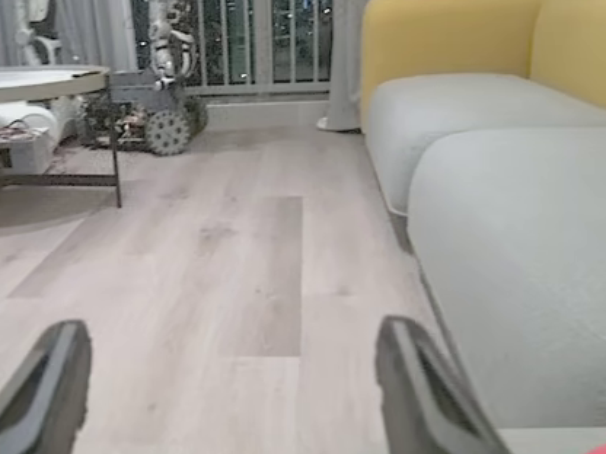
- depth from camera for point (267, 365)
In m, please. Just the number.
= 1.37
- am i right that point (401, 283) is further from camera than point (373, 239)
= no
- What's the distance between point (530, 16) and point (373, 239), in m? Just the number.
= 1.21
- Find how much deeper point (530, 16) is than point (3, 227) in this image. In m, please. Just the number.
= 0.46
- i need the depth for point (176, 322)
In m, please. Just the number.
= 1.55
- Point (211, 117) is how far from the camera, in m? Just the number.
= 3.73
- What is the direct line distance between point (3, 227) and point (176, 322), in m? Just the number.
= 1.01
